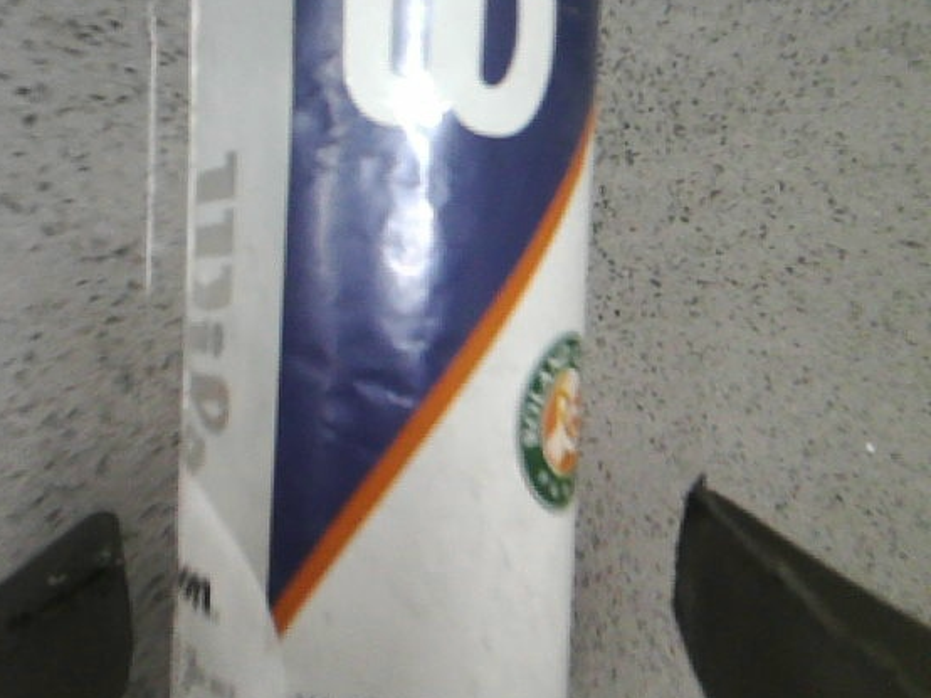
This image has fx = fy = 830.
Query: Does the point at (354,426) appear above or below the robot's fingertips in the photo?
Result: Above
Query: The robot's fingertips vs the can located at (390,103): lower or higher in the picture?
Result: Lower
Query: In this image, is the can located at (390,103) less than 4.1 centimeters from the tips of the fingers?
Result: No
